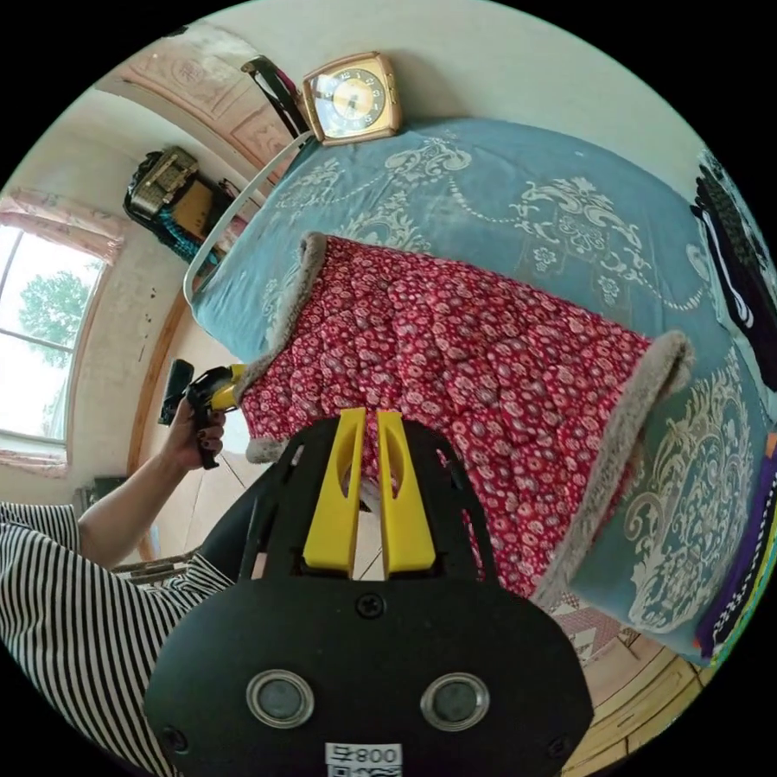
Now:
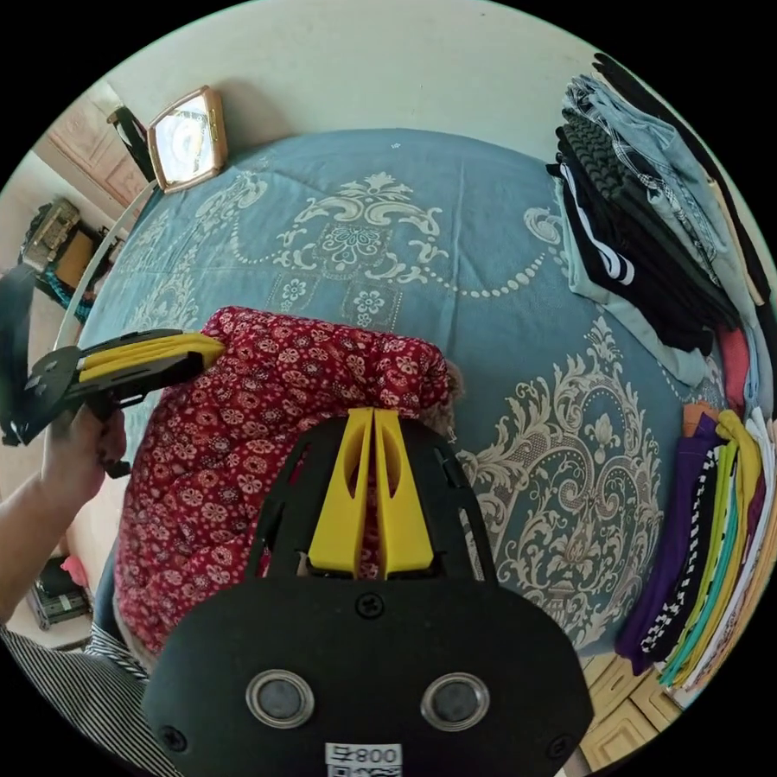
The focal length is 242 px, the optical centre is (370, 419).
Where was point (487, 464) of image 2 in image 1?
[680, 432]
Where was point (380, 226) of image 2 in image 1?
[599, 227]
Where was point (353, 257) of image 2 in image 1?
[587, 245]
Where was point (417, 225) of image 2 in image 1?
[625, 235]
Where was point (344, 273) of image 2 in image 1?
[585, 256]
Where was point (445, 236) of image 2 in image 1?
[646, 251]
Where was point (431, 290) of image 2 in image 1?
[646, 292]
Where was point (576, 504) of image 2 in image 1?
[714, 481]
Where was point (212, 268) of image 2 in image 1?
[438, 214]
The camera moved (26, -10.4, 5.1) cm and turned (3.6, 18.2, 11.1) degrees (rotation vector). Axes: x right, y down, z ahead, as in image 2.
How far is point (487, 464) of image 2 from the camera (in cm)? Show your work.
Match in image 1: (680, 432)
Lens distortion: too large to triangulate
Estimated depth ≈ 26.6 cm
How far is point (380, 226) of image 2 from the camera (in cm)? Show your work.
Match in image 1: (599, 227)
Lens distortion: too large to triangulate
Estimated depth ≈ 34.0 cm
